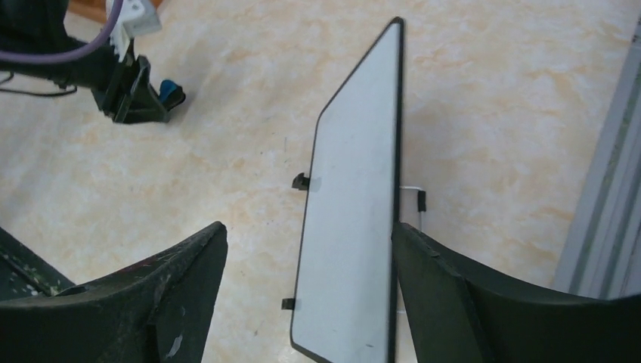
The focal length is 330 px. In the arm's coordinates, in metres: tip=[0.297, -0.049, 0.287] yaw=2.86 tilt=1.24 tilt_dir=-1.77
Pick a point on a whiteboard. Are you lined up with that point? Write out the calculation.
Whiteboard: at (343, 321)
Going straight down, the gripper lands at: (351, 263)
Gap right in the image ≈ -0.010 m
Gap up in the image ≈ -0.045 m
Image right, in the arm's axes = (cos(yaw), sin(yaw)) = (cos(2.86), sin(2.86)) = (-0.961, 0.278)
Image up, in the arm's axes = (-sin(yaw), cos(yaw)) = (-0.278, -0.961)
Move = gap right × image right + gap up × image up = -0.010 × (-0.961, 0.278) + (-0.045) × (-0.278, -0.961) = (0.022, 0.040) m
New position = tip + move = (0.297, -0.049) + (0.022, 0.040) = (0.319, -0.009) m
Length of the move = √(0.022² + 0.040²) = 0.046 m
Lined up (within 0.02 m)? 0.046 ≥ 0.02, so no
